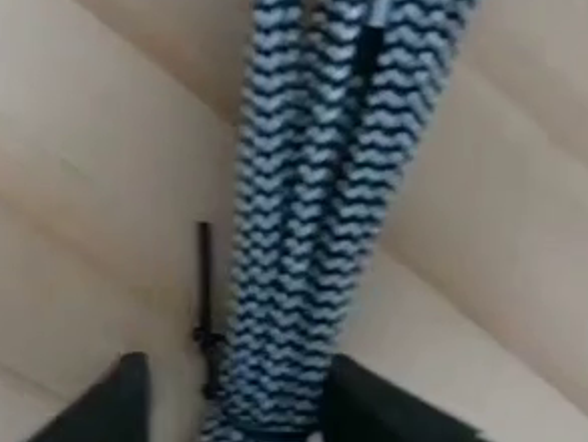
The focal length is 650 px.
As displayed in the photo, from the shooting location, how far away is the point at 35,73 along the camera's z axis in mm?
87

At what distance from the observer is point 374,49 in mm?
85

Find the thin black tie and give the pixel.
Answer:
[245, 428]

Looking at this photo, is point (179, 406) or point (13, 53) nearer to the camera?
point (13, 53)

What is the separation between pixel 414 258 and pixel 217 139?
37 millimetres

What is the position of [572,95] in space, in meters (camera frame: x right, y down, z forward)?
(0.040, -0.018, 0.105)

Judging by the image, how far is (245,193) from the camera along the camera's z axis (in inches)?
3.45

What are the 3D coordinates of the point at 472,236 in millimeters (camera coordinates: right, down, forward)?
(27, 3, 108)

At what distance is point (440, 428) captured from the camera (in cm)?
8.0

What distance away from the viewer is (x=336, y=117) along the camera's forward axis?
8.6cm

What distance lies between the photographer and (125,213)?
0.095 meters

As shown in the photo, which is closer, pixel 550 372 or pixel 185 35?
pixel 185 35

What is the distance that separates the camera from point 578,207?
0.110 meters

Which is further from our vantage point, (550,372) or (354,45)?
(550,372)

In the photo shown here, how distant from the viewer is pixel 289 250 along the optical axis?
0.090 m

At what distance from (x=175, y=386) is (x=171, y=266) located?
0.070ft
